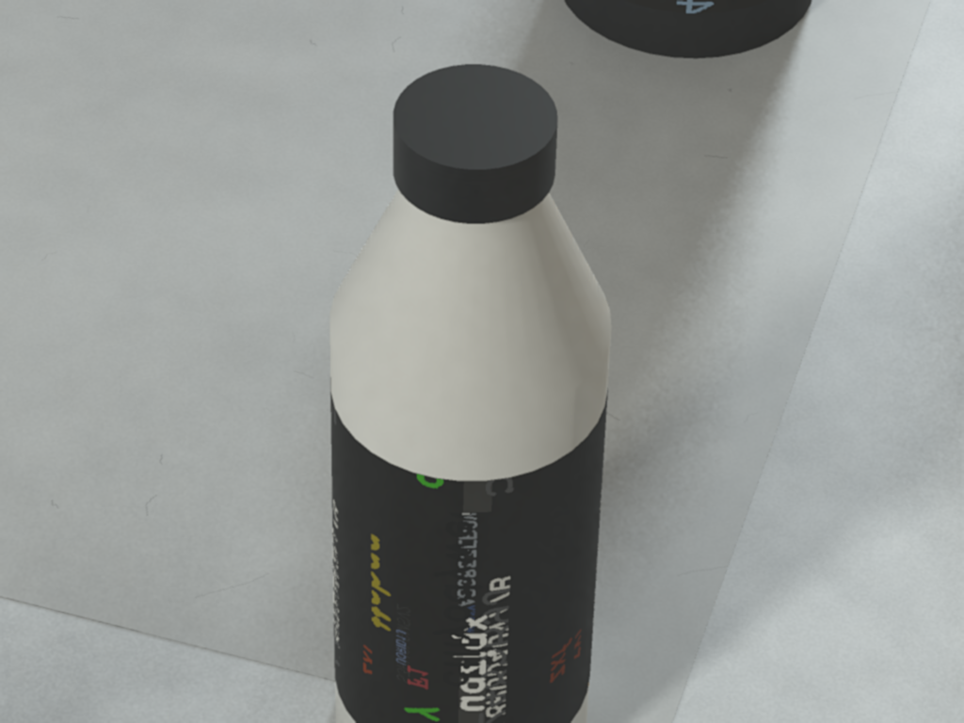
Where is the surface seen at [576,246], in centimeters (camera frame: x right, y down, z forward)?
(1.8, -2.2, 65.7)

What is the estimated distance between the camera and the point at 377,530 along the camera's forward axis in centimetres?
67.6

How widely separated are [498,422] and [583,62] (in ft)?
0.91

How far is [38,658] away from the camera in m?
0.76

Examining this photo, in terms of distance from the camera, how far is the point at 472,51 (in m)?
0.91

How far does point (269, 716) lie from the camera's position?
2.441ft

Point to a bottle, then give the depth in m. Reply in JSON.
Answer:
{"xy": [468, 423], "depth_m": 0.647}

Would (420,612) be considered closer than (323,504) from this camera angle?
Yes

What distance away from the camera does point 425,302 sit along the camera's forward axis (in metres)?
0.64

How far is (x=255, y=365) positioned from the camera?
82.2 centimetres

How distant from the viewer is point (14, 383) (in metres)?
0.82

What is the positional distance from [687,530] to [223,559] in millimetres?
105

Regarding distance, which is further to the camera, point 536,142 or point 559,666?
point 559,666

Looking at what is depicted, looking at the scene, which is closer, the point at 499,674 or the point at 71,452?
the point at 499,674

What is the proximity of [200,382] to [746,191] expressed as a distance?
0.494ft

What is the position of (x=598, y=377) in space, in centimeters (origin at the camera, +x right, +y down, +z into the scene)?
(2.2, 0.3, 66.0)

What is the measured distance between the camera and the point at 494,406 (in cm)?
64.5

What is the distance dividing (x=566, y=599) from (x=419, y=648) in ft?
0.10
